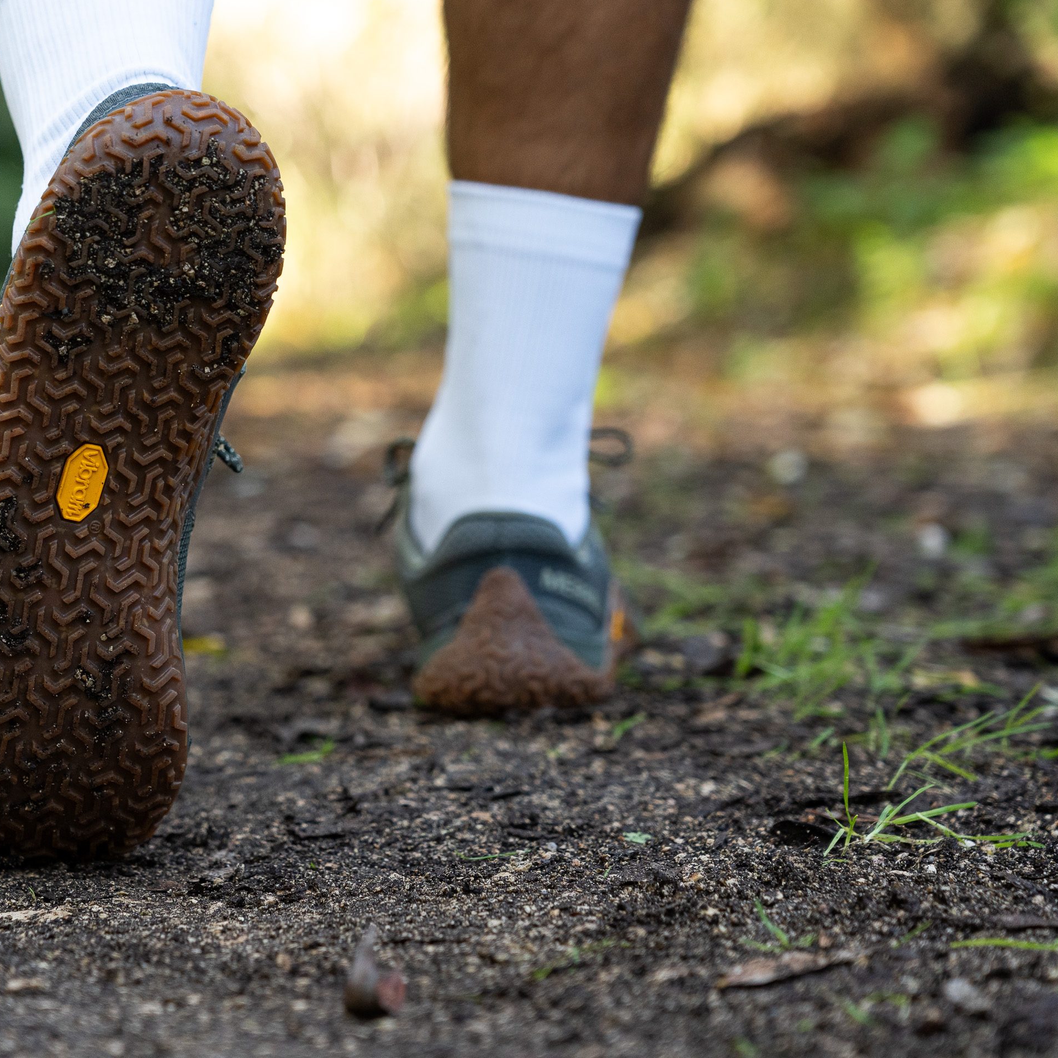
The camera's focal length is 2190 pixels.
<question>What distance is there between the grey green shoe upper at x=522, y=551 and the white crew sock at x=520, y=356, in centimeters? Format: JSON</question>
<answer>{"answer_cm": 8.6}</answer>
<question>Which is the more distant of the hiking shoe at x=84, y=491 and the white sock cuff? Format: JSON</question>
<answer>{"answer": "white sock cuff"}</answer>
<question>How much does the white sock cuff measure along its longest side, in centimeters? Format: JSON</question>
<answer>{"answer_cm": 8.3}</answer>
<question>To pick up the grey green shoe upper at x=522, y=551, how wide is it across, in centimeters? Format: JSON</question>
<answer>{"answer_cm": 9.7}</answer>
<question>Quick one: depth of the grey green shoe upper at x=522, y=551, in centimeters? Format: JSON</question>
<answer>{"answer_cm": 96.1}</answer>
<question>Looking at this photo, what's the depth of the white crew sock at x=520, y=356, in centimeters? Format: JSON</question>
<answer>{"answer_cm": 96.5}</answer>
